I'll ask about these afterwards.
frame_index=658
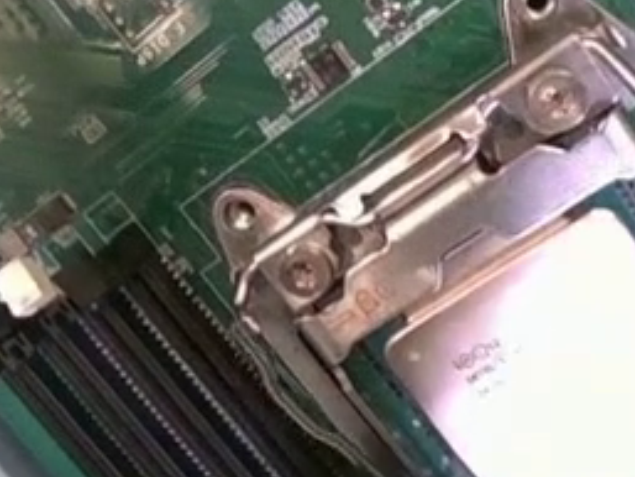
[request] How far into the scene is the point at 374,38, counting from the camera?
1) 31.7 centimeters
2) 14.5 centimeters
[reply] 2
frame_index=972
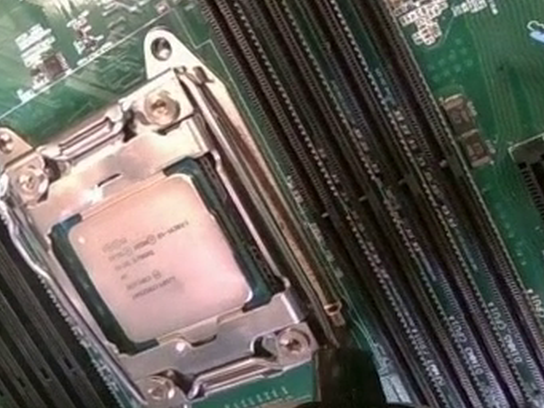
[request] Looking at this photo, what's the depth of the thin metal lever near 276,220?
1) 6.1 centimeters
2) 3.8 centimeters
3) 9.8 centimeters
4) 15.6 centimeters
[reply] 4
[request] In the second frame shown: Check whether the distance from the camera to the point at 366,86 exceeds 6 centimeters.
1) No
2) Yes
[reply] 2
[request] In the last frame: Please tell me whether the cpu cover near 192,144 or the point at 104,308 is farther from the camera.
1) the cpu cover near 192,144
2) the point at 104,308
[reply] 2
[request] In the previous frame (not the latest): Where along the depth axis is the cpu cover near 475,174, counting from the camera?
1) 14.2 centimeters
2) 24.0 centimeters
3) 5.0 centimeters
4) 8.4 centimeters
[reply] 1
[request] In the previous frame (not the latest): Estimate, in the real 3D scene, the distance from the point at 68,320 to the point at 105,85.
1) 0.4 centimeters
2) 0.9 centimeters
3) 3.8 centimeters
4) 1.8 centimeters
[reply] 3
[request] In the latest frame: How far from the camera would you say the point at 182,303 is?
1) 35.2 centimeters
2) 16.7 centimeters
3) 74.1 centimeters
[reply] 2
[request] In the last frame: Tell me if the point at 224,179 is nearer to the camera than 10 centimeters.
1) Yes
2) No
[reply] 2
